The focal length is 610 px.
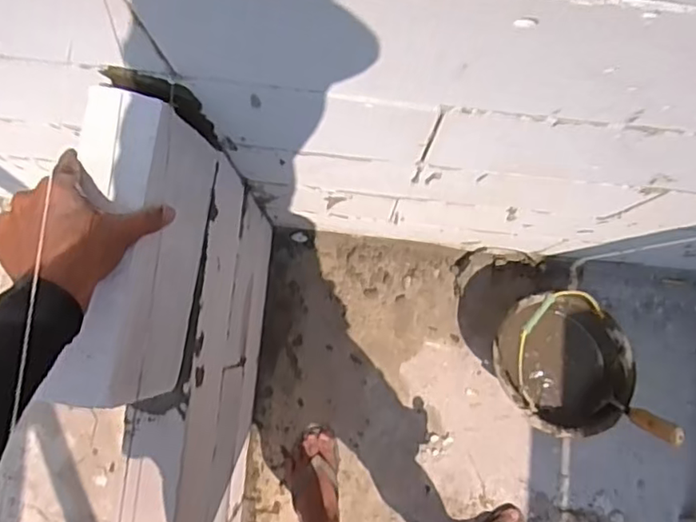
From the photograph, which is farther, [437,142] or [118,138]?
[437,142]

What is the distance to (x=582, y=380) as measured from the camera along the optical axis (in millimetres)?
1217

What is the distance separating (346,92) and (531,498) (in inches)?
43.01

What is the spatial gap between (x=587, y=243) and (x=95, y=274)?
3.015 ft

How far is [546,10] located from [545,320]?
939 mm

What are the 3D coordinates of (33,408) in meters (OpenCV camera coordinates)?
(-0.664, 0.312, 1.307)

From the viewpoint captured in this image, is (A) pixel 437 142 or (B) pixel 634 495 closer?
(A) pixel 437 142

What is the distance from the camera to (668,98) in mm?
514

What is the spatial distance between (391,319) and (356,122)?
30.84 inches

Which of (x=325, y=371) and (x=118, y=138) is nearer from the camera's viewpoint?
(x=118, y=138)

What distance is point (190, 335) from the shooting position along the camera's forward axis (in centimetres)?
75.5

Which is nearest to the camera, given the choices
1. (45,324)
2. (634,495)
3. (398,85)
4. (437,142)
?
(45,324)

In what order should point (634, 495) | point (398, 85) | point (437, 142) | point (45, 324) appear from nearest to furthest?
1. point (45, 324)
2. point (398, 85)
3. point (437, 142)
4. point (634, 495)

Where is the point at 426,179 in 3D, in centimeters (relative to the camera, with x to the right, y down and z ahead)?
(10.9, -11.3, 84.4)

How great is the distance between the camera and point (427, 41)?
0.467 meters

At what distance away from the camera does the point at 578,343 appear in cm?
122.4

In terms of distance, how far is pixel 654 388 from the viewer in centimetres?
135.1

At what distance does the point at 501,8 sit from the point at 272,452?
1117 mm

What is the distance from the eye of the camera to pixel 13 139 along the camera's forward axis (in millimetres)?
967

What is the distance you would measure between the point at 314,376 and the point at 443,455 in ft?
1.098

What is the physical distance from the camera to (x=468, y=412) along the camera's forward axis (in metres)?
1.334

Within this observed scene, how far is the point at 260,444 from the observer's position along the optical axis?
1.326m

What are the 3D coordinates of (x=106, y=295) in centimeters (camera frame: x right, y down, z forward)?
(-21.6, 3.1, 55.4)
